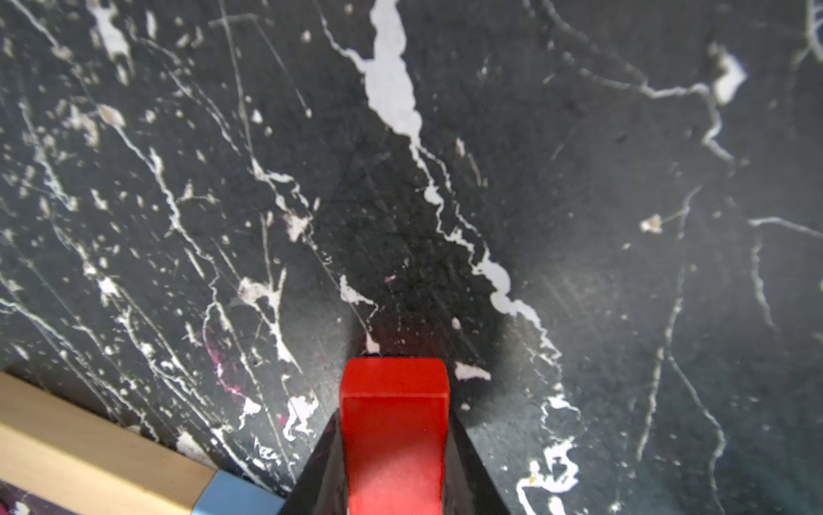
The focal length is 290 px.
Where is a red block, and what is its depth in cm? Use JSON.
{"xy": [392, 390], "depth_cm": 7.5}
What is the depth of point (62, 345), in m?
0.103
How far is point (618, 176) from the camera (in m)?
0.068
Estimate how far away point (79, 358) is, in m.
0.104
